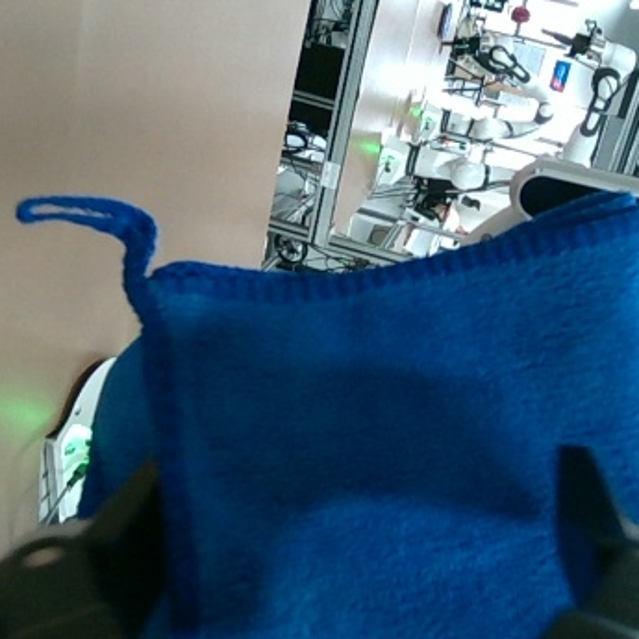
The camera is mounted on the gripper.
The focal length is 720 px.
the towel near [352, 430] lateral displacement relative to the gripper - 0.4 centimetres to the left
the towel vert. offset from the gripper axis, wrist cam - 2.0 centimetres up
